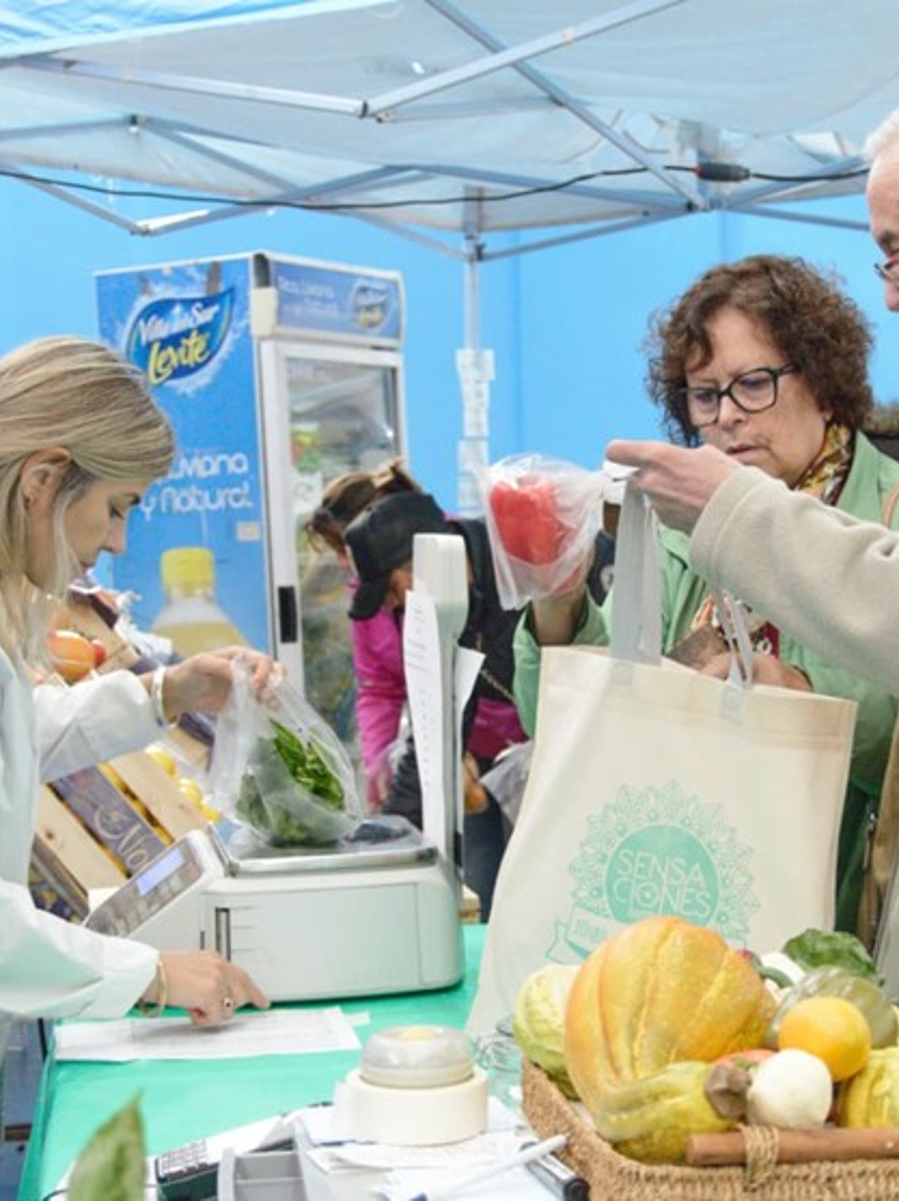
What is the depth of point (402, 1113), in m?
1.310
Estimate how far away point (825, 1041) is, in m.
1.141
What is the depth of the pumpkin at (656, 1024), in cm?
117.5
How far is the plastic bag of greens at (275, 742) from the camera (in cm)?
239.5
